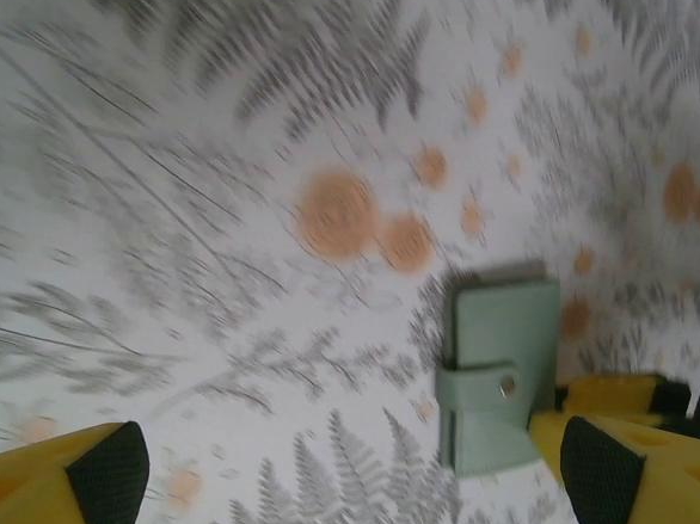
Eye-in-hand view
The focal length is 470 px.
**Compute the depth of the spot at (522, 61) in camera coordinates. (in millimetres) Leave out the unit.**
255

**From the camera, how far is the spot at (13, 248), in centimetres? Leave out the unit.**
15.0

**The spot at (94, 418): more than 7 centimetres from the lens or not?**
Yes.

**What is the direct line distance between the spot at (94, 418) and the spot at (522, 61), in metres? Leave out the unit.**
0.266

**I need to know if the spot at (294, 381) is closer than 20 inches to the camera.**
Yes.

